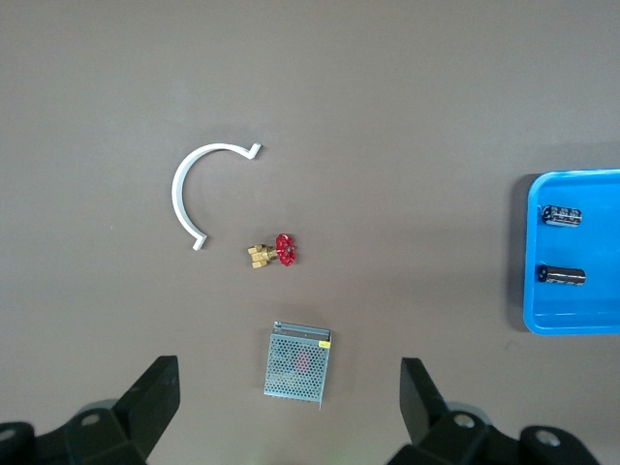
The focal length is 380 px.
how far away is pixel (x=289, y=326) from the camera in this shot approximately 25 inches
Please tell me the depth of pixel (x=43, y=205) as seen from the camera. approximately 25 inches
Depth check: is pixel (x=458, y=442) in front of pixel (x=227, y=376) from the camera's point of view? yes
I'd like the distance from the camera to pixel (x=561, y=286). approximately 24 inches
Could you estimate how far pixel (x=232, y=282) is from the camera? approximately 25 inches
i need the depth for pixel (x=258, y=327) approximately 26 inches
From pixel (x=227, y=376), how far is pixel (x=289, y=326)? approximately 6 inches
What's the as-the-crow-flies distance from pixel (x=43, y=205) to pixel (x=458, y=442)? approximately 29 inches
